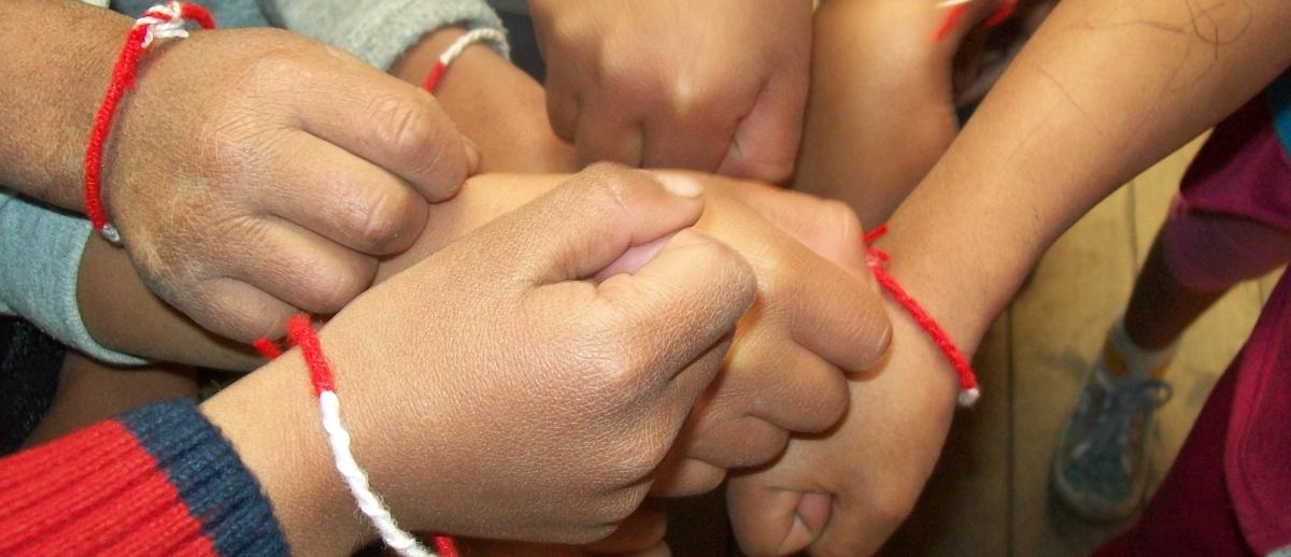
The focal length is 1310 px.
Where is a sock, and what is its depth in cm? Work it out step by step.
Position in the image: (1131, 357)
Edge pixels: (1103, 351), (1164, 365)
Size in the image = √((1164 − 1103)² + (365 − 351)²) = 63 px
Physical size ≈ 5.8 cm
Depth = focal length × physical size ÷ size in the image = 1310 × 5.8 ÷ 63 = 120.6 cm
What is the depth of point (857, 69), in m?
0.893
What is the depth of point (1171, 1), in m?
0.815
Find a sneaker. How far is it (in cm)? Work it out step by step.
Position in the image: (1108, 445)
Edge pixels: (1087, 518), (1128, 377)
Size in the image = √((1128 − 1087)² + (518 − 377)²) = 147 px
Physical size ≈ 13.3 cm
Depth = focal length × physical size ÷ size in the image = 1310 × 13.3 ÷ 147 = 118.5 cm
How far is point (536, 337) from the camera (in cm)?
61.6
